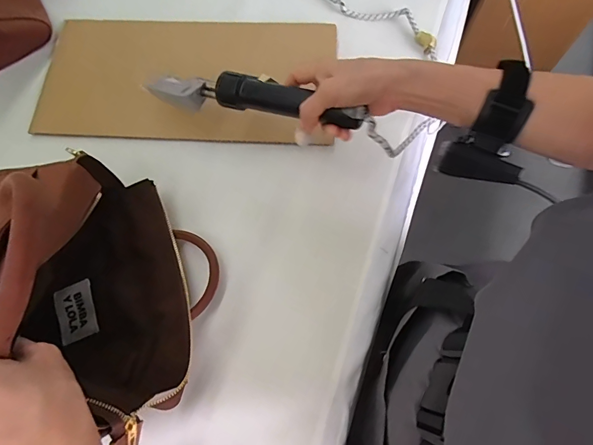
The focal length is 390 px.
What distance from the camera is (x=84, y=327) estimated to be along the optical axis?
40.5 centimetres

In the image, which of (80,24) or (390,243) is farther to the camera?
(80,24)

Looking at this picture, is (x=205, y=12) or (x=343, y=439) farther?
(x=205, y=12)

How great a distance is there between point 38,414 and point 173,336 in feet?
0.533

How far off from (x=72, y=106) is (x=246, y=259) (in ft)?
1.015

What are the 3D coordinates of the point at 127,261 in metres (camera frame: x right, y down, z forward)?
(-0.187, 0.043, 0.426)

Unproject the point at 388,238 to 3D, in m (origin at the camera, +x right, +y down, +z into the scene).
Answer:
(0.107, 0.019, 0.447)

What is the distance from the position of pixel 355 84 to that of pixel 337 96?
1.9 cm

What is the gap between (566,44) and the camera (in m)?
1.038

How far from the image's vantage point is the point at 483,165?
351 mm

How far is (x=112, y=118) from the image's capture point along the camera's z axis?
491 millimetres

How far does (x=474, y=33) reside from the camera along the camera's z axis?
37.54 inches

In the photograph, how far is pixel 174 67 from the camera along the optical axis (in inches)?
19.93

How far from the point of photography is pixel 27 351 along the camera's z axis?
0.844ft

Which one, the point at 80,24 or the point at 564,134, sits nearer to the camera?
the point at 564,134

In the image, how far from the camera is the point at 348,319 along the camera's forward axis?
1.385 ft

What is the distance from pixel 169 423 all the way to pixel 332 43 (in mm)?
482

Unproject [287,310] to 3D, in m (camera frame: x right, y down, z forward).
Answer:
(-0.010, 0.097, 0.425)

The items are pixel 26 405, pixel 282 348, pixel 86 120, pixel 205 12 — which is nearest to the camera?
pixel 26 405

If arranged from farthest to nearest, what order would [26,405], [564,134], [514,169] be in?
[514,169]
[564,134]
[26,405]

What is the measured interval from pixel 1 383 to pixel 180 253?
0.701ft

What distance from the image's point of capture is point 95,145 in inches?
18.77

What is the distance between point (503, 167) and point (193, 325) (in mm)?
335
